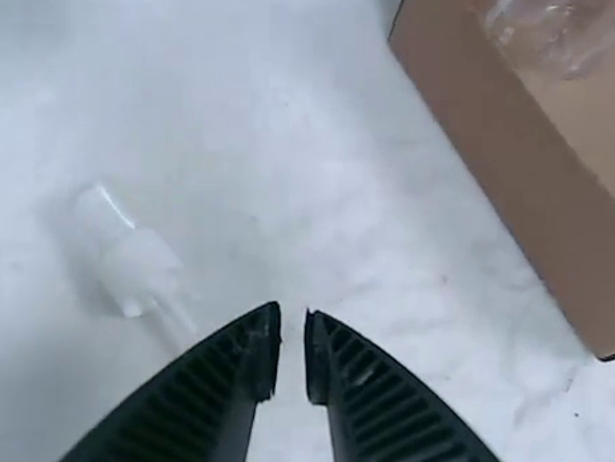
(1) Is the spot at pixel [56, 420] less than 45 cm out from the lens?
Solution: yes
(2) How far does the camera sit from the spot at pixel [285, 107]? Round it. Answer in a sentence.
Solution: Along the camera's viewing axis, the spot at pixel [285, 107] is 25 cm out.
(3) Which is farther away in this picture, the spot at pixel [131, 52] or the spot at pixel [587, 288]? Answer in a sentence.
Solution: Comparing the spot at pixel [587, 288] and the spot at pixel [131, 52], the more distant object is the spot at pixel [131, 52].
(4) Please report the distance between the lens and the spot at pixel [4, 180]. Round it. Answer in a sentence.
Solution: The estimated depth of the spot at pixel [4, 180] from the camera is 21 cm.
